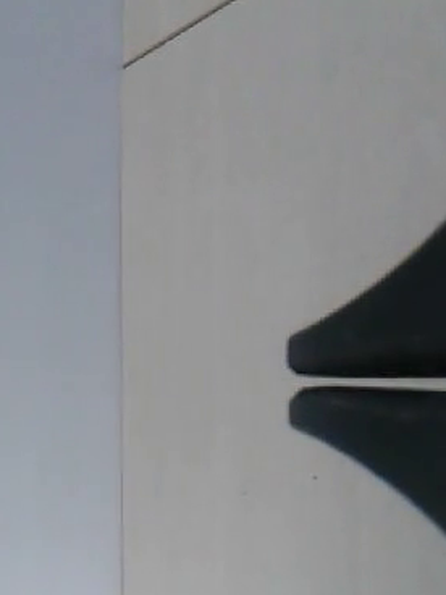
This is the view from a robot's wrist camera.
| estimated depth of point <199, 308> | 0.649m |
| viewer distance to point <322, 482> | 0.542m |
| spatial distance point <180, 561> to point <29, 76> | 0.423m |
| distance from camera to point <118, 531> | 0.684m |
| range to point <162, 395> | 0.671m |
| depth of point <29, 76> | 0.681m |
